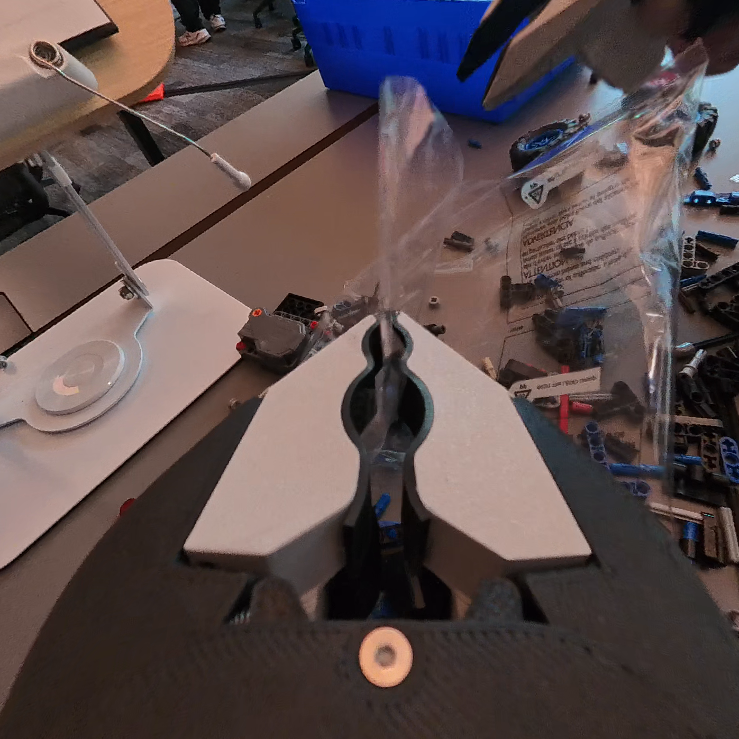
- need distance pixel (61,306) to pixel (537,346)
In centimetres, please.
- approx. 39.4 cm
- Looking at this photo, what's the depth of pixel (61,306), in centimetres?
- approx. 38.5 cm
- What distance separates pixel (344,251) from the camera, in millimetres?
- approx. 351 mm
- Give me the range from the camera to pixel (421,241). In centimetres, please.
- approx. 15.0 cm
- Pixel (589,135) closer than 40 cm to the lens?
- yes
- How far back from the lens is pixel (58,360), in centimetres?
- approx. 32.5 cm
